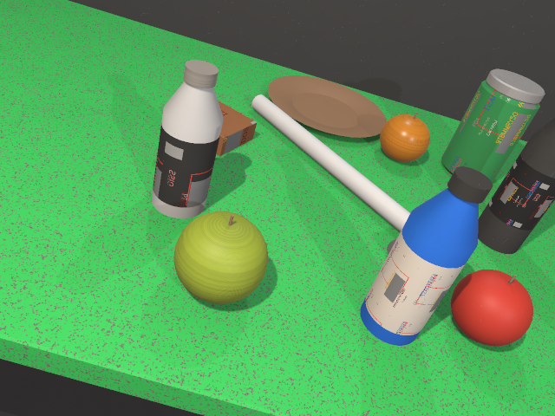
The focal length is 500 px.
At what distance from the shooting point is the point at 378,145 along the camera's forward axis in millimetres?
771

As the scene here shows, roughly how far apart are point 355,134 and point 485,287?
0.351m

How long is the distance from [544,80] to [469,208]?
2.583ft

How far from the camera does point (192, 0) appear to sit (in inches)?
40.13

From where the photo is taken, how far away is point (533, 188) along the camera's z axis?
568 millimetres

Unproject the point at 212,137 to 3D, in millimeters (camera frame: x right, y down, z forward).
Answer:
(-62, -66, 471)

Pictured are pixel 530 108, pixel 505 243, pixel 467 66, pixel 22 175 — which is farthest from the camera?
pixel 467 66

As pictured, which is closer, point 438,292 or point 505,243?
point 438,292

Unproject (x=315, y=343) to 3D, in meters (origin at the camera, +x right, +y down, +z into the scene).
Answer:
(0.033, 0.118, 0.435)

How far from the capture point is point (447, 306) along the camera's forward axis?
51.8 centimetres

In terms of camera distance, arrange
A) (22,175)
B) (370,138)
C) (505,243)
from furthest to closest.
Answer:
1. (370,138)
2. (505,243)
3. (22,175)

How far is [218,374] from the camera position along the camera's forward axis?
38.7 cm

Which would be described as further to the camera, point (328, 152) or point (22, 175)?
point (328, 152)

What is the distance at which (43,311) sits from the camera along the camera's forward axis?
0.391 m

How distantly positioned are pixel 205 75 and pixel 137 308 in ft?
0.680

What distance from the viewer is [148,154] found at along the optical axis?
0.594 m

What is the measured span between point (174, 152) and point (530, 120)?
498mm

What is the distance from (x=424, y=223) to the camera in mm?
395

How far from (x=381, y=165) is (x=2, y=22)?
2.027ft

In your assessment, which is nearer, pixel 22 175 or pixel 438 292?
pixel 438 292

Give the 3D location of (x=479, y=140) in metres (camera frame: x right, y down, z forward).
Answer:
(0.284, -0.095, 0.706)

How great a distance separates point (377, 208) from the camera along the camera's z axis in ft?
1.994

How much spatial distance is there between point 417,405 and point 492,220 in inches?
11.40
